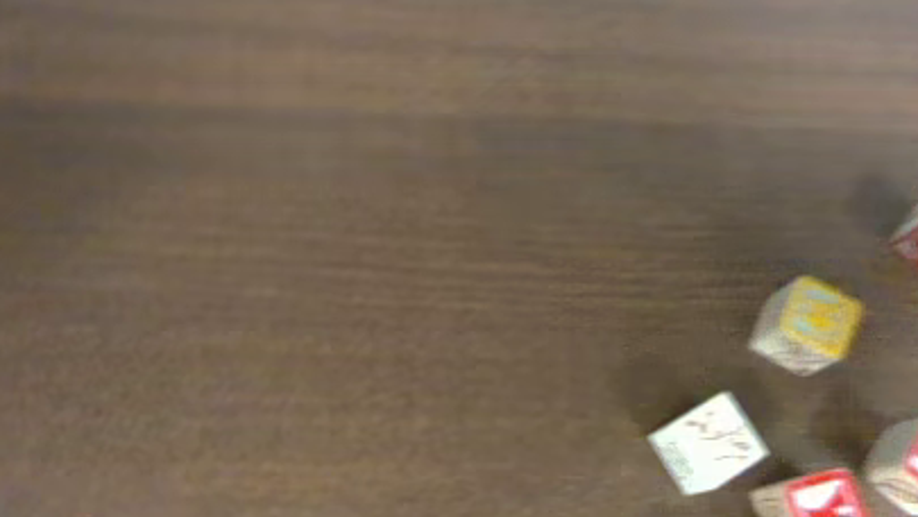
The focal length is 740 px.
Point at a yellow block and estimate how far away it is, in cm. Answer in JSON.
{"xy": [821, 316], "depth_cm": 32.6}
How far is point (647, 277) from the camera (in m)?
0.361
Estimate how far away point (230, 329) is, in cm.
33.5
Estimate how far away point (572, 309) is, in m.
0.352
